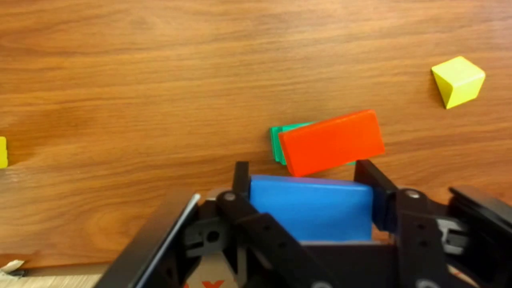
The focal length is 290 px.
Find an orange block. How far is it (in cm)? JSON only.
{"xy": [331, 142], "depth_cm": 18.5}
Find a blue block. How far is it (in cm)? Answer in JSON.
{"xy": [312, 210], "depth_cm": 14.1}
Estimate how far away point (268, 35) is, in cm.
26.8
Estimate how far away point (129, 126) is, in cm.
27.1
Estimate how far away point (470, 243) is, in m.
0.112
